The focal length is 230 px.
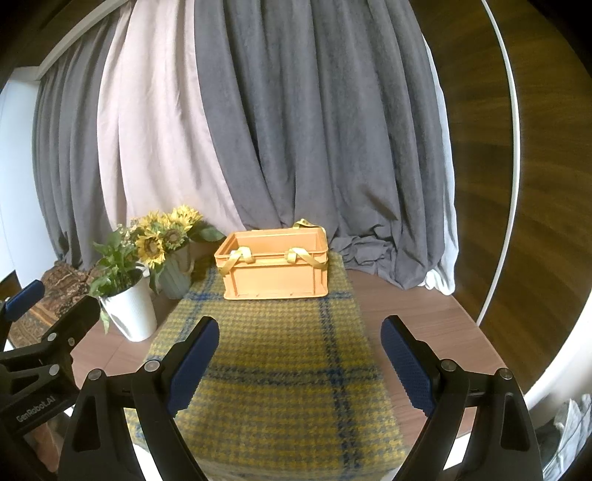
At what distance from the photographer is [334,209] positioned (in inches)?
27.96

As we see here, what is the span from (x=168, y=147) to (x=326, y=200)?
0.544 meters

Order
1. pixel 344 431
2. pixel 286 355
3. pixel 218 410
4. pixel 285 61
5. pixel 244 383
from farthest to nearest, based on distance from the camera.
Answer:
1. pixel 285 61
2. pixel 286 355
3. pixel 244 383
4. pixel 218 410
5. pixel 344 431

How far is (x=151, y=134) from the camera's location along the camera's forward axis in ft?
1.816

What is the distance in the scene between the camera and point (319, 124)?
1.824 feet

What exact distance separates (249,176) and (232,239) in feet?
0.671

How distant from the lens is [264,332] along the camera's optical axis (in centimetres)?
50.9

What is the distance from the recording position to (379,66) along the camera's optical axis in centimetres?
44.4

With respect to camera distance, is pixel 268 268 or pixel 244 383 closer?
pixel 244 383

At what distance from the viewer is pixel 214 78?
0.503 meters

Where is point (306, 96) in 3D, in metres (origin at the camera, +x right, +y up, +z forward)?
(0.018, 0.430, 0.512)

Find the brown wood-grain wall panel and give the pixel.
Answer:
(548, 185)

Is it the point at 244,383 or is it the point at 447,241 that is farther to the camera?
the point at 447,241

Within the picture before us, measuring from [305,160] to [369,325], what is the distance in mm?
472

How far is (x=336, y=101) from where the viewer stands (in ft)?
1.828

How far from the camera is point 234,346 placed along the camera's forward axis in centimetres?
46.5

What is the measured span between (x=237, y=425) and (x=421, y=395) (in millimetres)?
357

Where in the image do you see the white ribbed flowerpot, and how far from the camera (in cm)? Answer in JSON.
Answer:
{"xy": [131, 315], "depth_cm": 42.5}

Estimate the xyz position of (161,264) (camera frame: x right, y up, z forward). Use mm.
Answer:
(-347, -25, 500)
